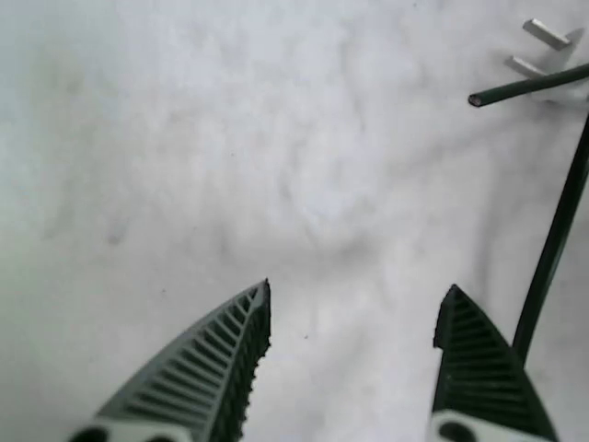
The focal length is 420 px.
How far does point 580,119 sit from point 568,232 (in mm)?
35

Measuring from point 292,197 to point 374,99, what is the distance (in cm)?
4.1

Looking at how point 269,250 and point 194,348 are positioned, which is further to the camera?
point 269,250

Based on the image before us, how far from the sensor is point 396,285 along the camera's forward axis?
0.138 meters

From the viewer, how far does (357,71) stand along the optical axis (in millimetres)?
135

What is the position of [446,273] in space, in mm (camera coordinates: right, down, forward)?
(52, 18, 136)

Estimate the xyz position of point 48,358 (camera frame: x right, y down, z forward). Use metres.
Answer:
(-0.086, 0.052, 0.153)

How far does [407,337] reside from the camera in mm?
139

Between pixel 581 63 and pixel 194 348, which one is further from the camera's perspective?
pixel 581 63

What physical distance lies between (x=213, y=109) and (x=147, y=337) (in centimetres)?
8.3

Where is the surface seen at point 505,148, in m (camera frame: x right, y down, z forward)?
(0.069, -0.021, 0.132)

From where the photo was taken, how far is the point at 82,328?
5.95 inches

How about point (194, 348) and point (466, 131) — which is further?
point (466, 131)

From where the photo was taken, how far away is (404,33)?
13.3cm

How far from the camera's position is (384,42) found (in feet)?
0.439

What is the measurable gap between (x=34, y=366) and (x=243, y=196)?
10.0 cm

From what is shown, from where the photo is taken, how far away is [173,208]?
14.5cm

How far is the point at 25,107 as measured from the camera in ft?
0.491

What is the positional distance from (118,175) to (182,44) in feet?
0.164

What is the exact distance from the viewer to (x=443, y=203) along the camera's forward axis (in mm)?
135

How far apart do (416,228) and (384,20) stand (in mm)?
67
